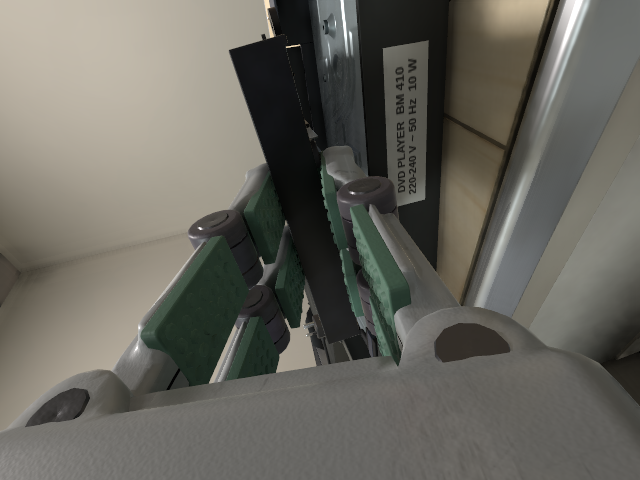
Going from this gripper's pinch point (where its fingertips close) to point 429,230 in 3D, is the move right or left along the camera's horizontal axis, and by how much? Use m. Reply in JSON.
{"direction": "right", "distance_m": 0.063}

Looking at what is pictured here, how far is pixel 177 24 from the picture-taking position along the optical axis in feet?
4.977

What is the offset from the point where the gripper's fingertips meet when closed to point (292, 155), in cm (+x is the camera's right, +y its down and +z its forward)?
(-0.7, -2.5, -1.5)

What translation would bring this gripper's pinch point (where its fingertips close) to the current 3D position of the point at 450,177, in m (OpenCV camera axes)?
(0.067, -0.026, 0.028)

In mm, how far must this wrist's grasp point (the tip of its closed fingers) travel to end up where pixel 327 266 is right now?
20

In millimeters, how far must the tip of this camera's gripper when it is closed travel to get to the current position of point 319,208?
9

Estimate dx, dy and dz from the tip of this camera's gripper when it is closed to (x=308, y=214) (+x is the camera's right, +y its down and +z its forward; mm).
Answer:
(-1, -5, -4)

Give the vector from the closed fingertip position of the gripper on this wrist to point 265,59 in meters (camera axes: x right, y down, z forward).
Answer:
(-0.014, -0.051, -0.031)

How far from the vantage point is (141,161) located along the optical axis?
1.845 metres

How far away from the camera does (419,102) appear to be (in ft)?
0.459

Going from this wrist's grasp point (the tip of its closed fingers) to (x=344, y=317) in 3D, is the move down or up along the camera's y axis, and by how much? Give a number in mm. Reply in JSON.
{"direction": "down", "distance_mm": 42}

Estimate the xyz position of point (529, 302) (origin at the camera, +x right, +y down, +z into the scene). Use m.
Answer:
(0.117, 0.035, 0.178)

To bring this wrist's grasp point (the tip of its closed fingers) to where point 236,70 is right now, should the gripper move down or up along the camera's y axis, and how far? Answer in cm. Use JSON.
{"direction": "up", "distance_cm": 4.8}

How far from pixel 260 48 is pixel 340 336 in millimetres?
127

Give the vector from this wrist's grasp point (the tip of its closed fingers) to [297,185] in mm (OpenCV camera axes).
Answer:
(-5, -16, -10)

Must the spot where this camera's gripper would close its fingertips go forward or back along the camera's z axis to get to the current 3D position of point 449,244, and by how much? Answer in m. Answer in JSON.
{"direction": "forward", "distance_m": 0.044}

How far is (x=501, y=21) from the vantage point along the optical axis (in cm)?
10.7

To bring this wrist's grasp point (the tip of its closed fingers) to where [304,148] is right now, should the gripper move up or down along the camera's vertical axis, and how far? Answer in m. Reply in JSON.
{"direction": "up", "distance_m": 0.028}

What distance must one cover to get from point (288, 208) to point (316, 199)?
1.1cm

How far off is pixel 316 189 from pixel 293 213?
1.3cm
